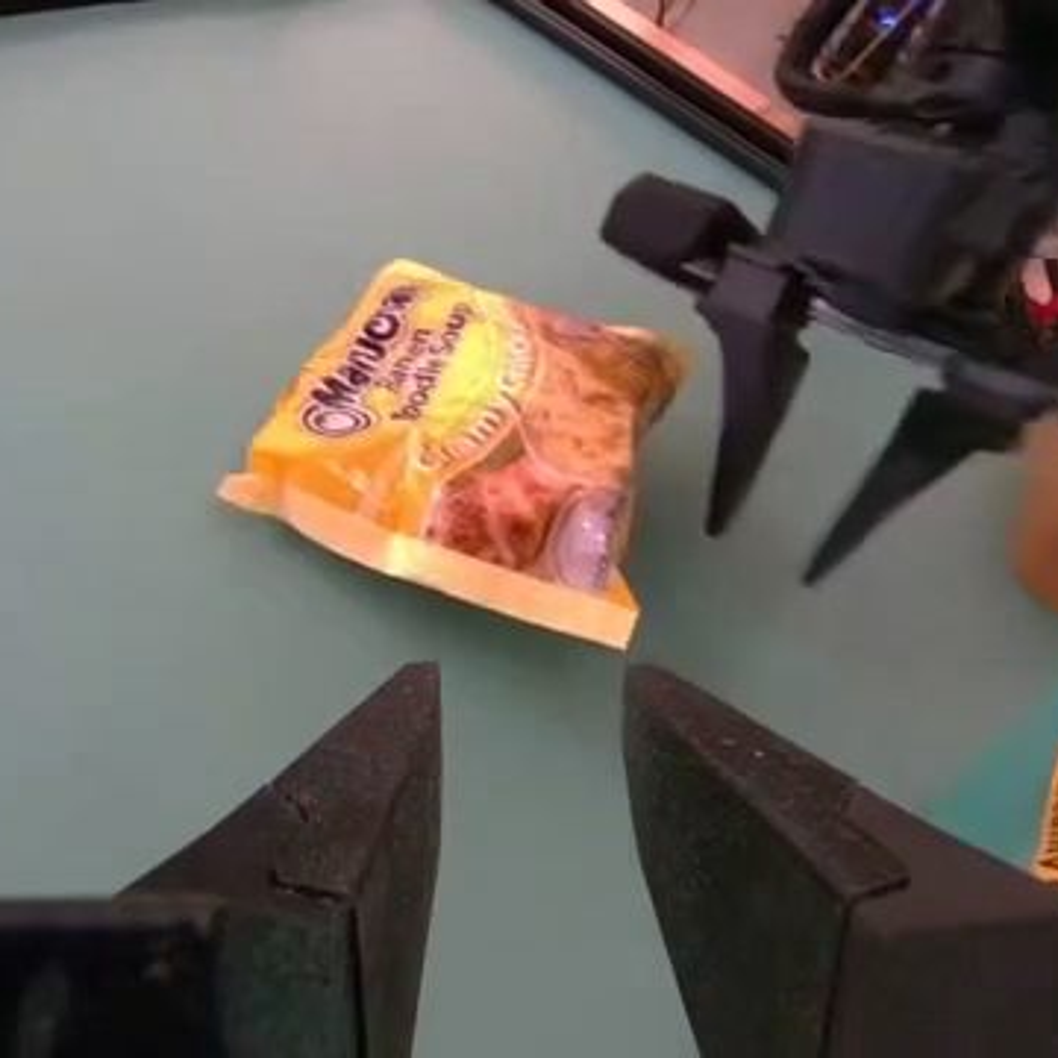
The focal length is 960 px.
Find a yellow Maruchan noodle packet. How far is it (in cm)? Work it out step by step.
Location: (445, 451)
Opposite edges: (286, 388), (633, 490)
Size in the image = sqrt((633 - 286)^2 + (490 - 388)^2) = 362 px
Physical size ≈ 10.8 cm
Depth = focal length * physical size / size in the image = 960 * 10.8 / 362 = 28.6 cm
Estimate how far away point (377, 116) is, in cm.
46.4
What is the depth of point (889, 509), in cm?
28.6
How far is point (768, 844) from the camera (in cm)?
6.8
